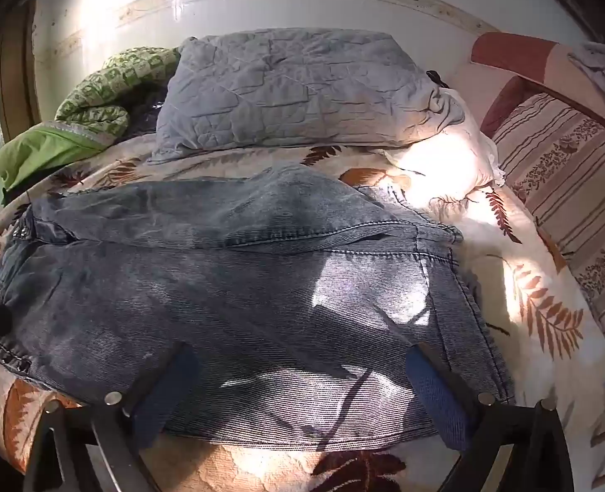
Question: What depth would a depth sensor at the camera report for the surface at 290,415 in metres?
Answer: The distance between the lens and the surface at 290,415 is 0.128 meters.

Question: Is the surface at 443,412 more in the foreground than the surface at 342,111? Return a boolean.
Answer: true

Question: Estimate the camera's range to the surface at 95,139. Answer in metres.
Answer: The surface at 95,139 is at a depth of 0.434 meters.

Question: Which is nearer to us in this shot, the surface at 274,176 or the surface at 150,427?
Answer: In this photo, of the surface at 274,176 and the surface at 150,427, the one closer to the camera is the surface at 150,427.

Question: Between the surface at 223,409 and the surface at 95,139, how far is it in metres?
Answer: The direct distance between the surface at 95,139 and the surface at 223,409 works out to 0.662 meters.

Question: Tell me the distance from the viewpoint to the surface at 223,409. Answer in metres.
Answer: The surface at 223,409 lies at roughly 0.125 meters from the camera.

